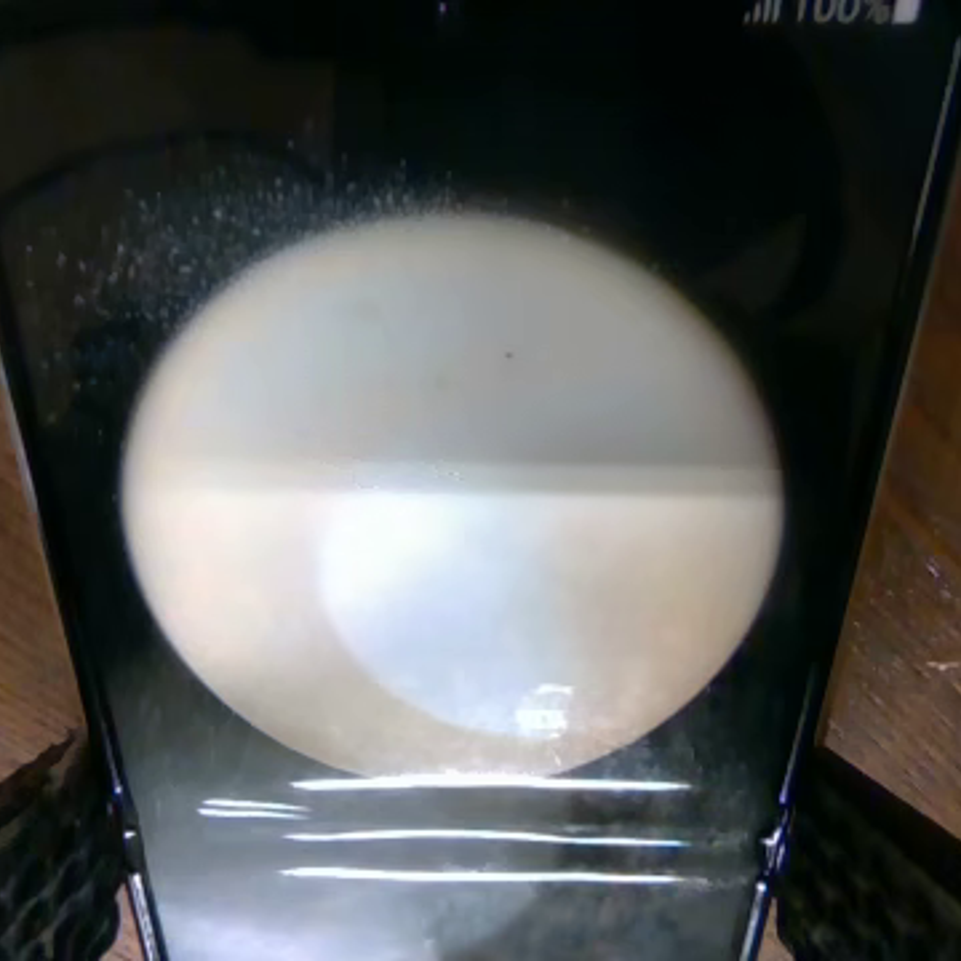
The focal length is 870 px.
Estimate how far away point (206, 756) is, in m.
0.089
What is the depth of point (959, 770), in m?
0.097
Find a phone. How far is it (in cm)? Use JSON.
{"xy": [722, 134], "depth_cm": 6.6}
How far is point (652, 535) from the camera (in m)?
0.076
